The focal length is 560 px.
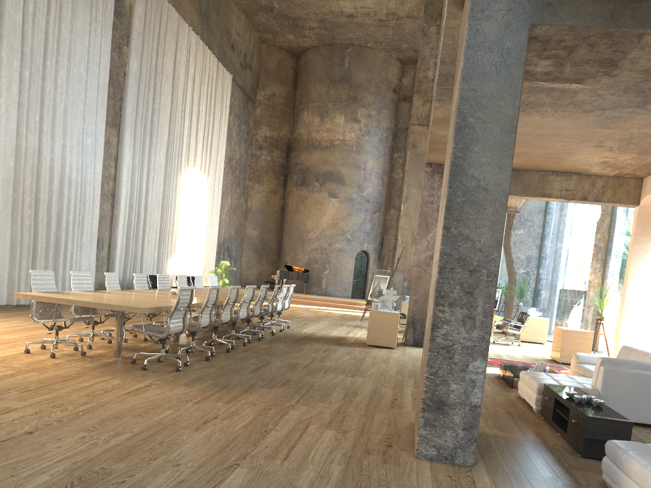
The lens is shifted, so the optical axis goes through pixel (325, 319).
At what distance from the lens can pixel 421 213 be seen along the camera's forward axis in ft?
38.4

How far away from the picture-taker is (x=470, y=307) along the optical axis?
418 centimetres

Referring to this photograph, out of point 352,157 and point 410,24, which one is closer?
point 410,24

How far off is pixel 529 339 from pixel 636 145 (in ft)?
25.7

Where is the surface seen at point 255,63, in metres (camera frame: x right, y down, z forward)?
(-3.13, -11.52, 25.16)

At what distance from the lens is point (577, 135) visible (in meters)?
8.59

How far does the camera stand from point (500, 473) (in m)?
4.17

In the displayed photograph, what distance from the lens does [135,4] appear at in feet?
47.4

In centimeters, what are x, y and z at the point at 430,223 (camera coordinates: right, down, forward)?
(220, -200, 1169)

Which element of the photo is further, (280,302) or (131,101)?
(131,101)

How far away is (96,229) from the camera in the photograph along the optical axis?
13902 mm

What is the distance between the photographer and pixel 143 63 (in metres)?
15.1

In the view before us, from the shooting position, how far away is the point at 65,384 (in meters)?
5.51

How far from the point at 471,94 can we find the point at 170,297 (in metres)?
5.47

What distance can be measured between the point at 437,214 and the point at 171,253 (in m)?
9.84

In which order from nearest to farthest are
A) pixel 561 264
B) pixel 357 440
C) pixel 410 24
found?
pixel 357 440
pixel 410 24
pixel 561 264

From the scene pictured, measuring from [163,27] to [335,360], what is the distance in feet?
40.7

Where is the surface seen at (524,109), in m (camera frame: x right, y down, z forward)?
(2.72, -2.87, 7.64)

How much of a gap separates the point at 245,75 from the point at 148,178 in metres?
10.3

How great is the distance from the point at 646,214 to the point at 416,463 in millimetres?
9489

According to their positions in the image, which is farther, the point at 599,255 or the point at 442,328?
the point at 599,255

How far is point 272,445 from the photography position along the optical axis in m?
4.26

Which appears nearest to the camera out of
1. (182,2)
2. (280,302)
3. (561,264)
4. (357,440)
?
(357,440)
